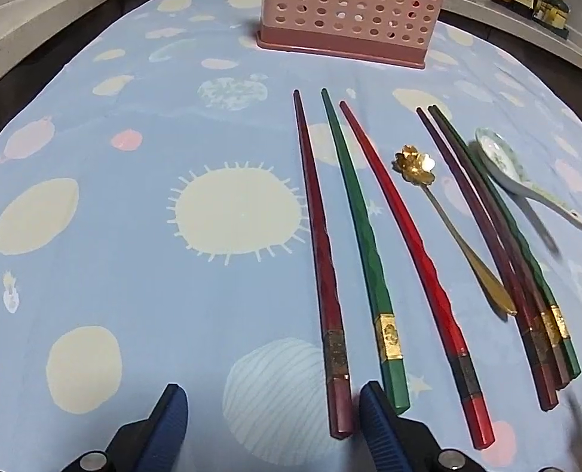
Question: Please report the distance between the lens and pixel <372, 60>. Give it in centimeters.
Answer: Around 35.2 cm

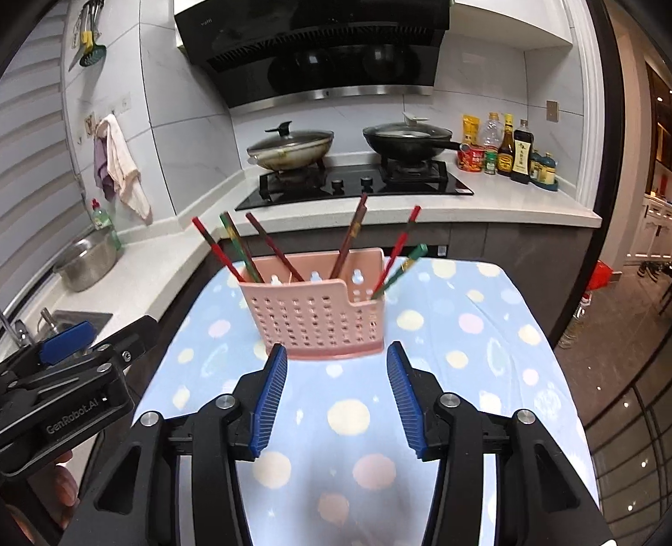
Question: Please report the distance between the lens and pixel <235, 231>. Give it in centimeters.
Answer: Around 34.1 cm

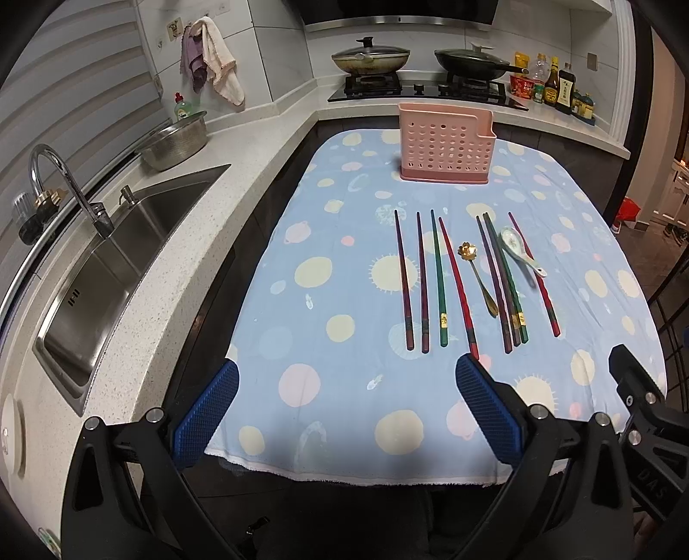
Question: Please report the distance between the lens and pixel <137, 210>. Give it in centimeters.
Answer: Around 56.2 cm

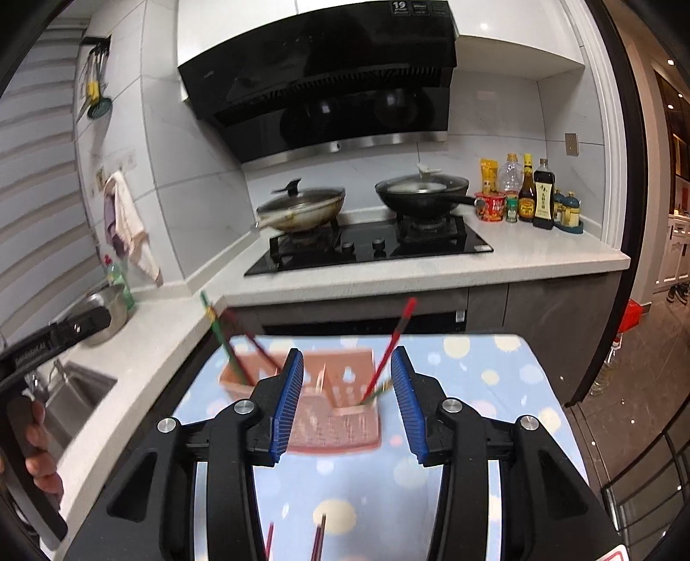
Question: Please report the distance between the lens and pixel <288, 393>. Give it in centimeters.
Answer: Around 9.1 cm

